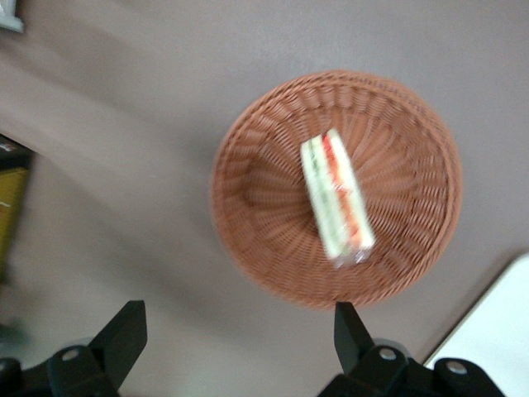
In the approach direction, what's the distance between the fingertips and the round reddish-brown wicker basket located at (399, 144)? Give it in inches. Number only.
9.8

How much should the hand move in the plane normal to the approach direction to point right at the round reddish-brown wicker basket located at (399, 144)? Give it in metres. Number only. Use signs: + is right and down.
(0.178, -0.085)

